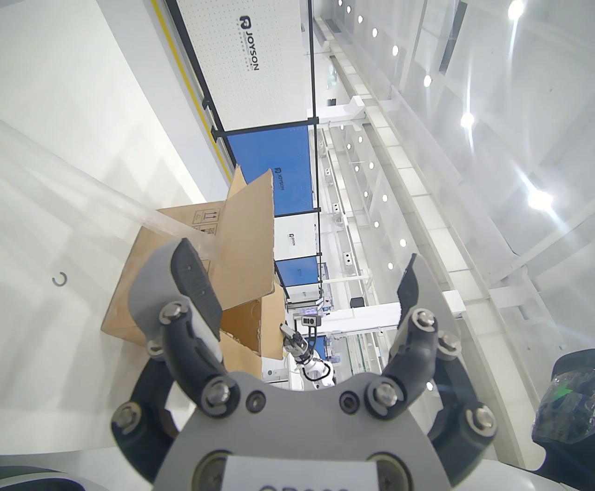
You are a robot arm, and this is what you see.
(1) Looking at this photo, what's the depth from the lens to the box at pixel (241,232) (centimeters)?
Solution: 34.3
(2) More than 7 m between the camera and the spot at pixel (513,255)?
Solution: No.
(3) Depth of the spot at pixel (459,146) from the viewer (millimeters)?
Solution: 4224
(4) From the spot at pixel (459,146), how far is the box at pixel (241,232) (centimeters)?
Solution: 535.8
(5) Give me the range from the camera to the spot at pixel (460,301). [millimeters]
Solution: 4142
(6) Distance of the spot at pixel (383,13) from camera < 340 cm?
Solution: No.
